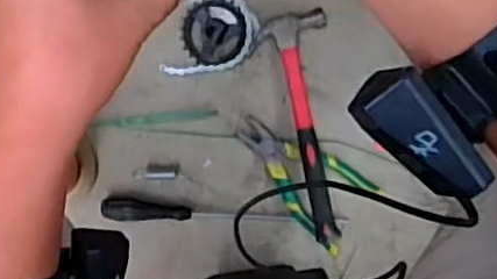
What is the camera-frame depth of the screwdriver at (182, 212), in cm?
89.1
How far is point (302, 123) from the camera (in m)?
0.840
